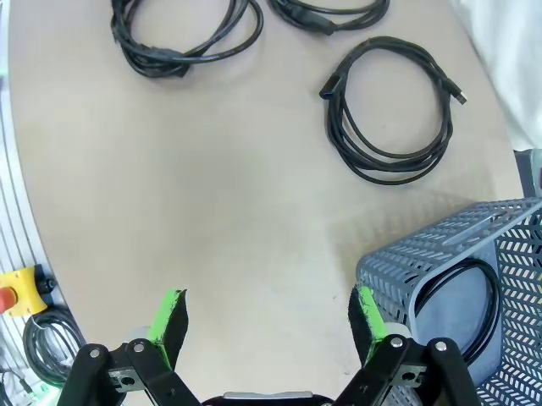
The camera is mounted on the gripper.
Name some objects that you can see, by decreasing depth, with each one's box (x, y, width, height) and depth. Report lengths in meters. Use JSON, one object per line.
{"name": "coiled black cable", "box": [23, 309, 61, 78], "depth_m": 0.383}
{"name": "coiled black cable", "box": [415, 258, 87, 107], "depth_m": 0.326}
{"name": "gray plastic basket", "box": [357, 199, 185, 207], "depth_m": 0.301}
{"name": "coiled black cable", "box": [320, 36, 147, 149], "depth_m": 0.295}
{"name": "coiled black cable", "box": [268, 0, 122, 36], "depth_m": 0.270}
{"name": "coiled black cable", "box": [111, 0, 152, 78], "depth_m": 0.263}

